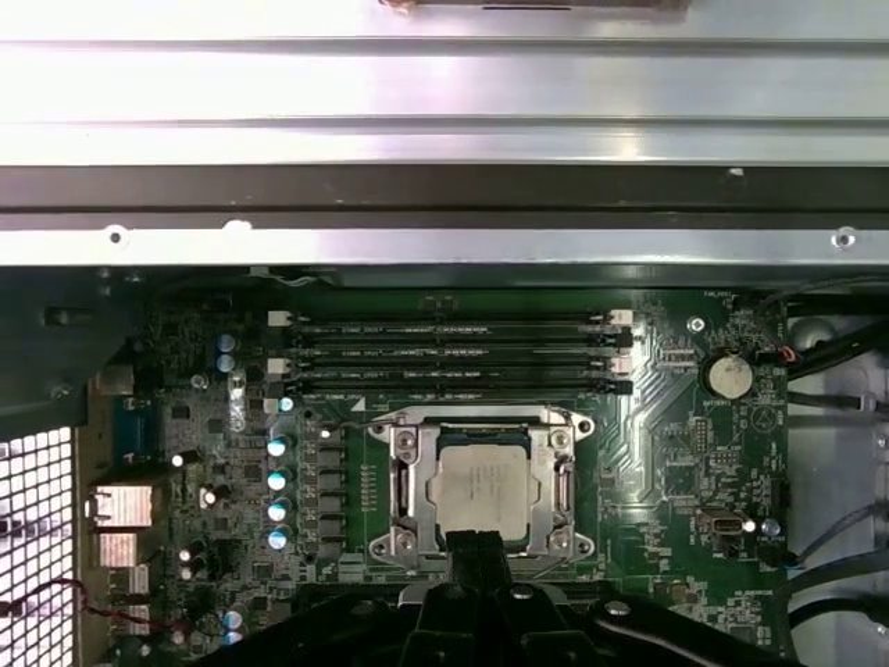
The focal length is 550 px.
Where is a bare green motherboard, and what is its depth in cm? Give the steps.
Position in the image: (668, 489)
Opposite edges: (177, 474), (785, 459)
Apparent size = sqrt((785 - 177)^2 + (474 - 459)^2) = 608 px
Real size: about 28.1 cm
Depth = focal length * real size / apparent size = 550 * 28.1 / 608 = 25.4 cm
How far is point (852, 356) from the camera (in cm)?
26.2
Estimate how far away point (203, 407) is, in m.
0.251
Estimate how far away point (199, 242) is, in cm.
10.3
